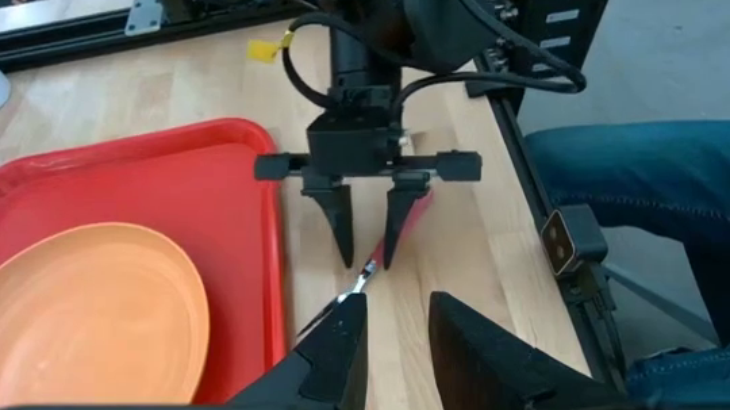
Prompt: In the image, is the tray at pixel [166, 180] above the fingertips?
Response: Yes.

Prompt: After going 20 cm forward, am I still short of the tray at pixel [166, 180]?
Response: Yes

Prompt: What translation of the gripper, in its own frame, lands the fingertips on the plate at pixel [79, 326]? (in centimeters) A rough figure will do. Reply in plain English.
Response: 27 cm left, 15 cm down and 25 cm forward, gripper frame.

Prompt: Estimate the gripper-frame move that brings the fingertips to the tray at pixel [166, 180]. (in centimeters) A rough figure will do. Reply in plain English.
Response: The TCP reaches the tray at pixel [166, 180] after a tool-frame translation of 22 cm left, 5 cm down and 37 cm forward.

